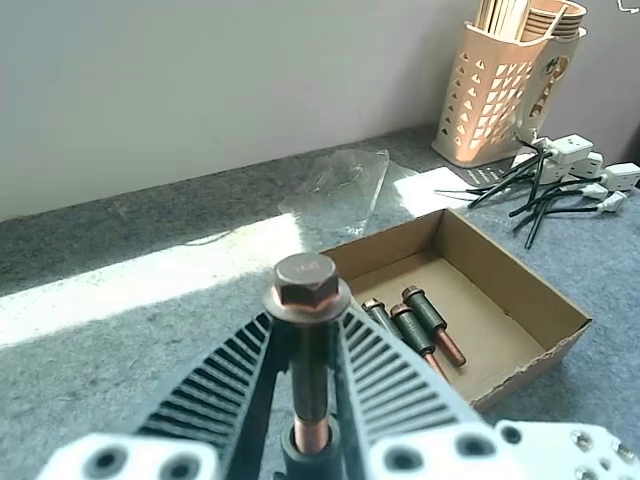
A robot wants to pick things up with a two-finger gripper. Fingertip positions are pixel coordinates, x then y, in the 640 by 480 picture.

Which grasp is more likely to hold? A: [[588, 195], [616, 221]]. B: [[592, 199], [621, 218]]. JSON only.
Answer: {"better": "B", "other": "blocked"}

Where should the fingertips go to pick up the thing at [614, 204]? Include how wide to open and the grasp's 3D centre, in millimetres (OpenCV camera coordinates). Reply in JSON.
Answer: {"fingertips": [[593, 201], [615, 216]], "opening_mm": 31, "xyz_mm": [331, -36, 529]}

